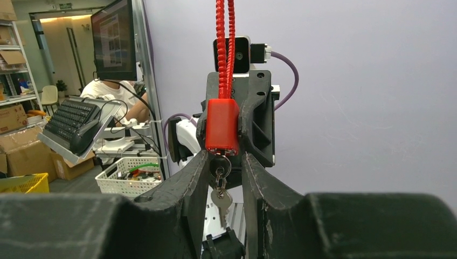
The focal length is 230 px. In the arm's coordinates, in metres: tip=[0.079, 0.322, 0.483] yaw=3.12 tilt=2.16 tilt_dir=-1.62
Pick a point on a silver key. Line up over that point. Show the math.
Silver key: pixel (222, 199)
Going straight down, the gripper lands at: (225, 156)
Gap right in the picture: about -0.003 m
Gap up in the picture: about -0.009 m
Picture right, in the arm's axes = (cos(yaw), sin(yaw)) = (cos(3.12), sin(3.12)) = (-1.000, 0.022)
Picture up, in the arm's axes = (-sin(yaw), cos(yaw)) = (-0.022, -1.000)
Move = gap right * picture right + gap up * picture up = -0.003 * (-1.000, 0.022) + (-0.009) * (-0.022, -1.000) = (0.003, 0.009) m
Goal = tip + move = (0.079, 0.322) + (0.003, 0.009) = (0.082, 0.331) m
Distance to move = sqrt(0.003^2 + 0.009^2) = 0.009 m
Lined up to begin with (within 0.02 m)? 0.009 < 0.02, so yes
